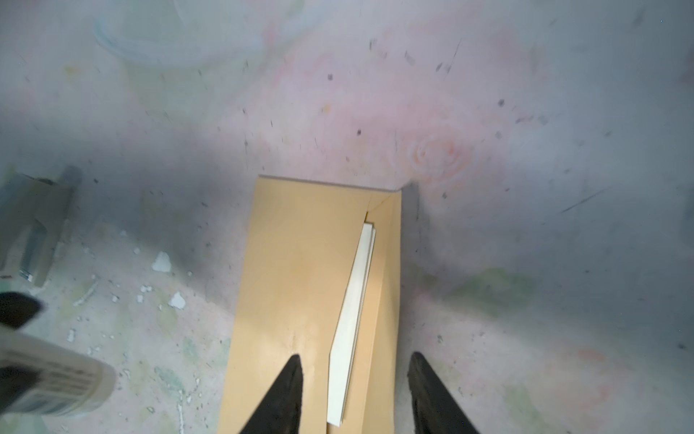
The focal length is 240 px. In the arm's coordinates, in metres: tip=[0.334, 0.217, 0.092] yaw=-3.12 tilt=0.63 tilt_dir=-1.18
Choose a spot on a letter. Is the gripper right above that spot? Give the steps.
Letter: pixel (355, 293)
Going straight down, the gripper lands at: (378, 319)
Gap right in the image ~ -0.016 m
Gap up in the image ~ 0.015 m
Image right, in the arm's axes = (cos(yaw), sin(yaw)) = (cos(-3.12), sin(-3.12)) = (-1.000, -0.022)
Image up, in the arm's axes = (-sin(yaw), cos(yaw)) = (0.022, -1.000)
Move = gap right * image right + gap up * image up = -0.016 * (-1.000, -0.022) + 0.015 * (0.022, -1.000) = (0.016, -0.015) m
New position = tip + move = (0.334, 0.217) + (0.016, -0.015) = (0.350, 0.202) m
Length of the move = sqrt(0.016**2 + (-0.015)**2) = 0.022 m
Lined up (within 0.02 m)? 0.022 >= 0.02, so no
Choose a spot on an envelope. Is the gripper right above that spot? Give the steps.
Envelope: pixel (301, 263)
Going straight down, the gripper lands at: (378, 319)
Gap right in the image ~ -0.057 m
Gap up in the image ~ 0.035 m
Image right, in the arm's axes = (cos(yaw), sin(yaw)) = (cos(-3.12), sin(-3.12)) = (-1.000, -0.022)
Image up, in the arm's axes = (-sin(yaw), cos(yaw)) = (0.022, -1.000)
Move = gap right * image right + gap up * image up = -0.057 * (-1.000, -0.022) + 0.035 * (0.022, -1.000) = (0.058, -0.034) m
New position = tip + move = (0.334, 0.217) + (0.058, -0.034) = (0.392, 0.183) m
Length of the move = sqrt(0.058**2 + (-0.034)**2) = 0.067 m
Lined up (within 0.02 m)? 0.067 >= 0.02, so no
